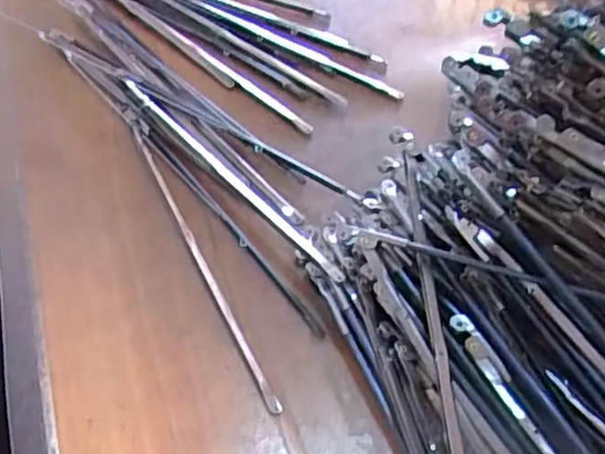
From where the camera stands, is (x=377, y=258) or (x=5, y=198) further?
(x=5, y=198)

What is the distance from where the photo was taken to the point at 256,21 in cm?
40.6

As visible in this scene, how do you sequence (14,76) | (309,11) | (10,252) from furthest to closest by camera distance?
(309,11) > (14,76) > (10,252)

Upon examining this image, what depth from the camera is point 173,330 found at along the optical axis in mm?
268

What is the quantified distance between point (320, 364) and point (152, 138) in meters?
0.150

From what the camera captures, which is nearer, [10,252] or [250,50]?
[10,252]

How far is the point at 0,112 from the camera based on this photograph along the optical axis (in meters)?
0.347

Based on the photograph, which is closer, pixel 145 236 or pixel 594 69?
pixel 594 69

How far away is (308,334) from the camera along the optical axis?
27.0 cm

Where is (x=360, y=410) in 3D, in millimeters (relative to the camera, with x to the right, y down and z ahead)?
(21, 70, 252)

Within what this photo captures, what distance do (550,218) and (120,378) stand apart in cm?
16.7

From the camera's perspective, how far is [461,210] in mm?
262

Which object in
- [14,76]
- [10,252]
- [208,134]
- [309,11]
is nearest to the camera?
[10,252]

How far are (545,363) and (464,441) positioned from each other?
0.039 metres

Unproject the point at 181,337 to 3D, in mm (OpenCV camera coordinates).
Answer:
(-50, 46, 265)

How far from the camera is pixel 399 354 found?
24.3cm

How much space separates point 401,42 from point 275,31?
73mm

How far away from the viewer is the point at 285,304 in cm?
28.0

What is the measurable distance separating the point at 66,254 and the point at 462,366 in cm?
17.6

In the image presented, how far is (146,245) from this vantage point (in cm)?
29.6

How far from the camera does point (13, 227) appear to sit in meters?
0.300

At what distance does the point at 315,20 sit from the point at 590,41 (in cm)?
20.5

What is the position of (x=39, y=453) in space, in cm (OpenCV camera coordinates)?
(-9.7, 8.4, 22.8)
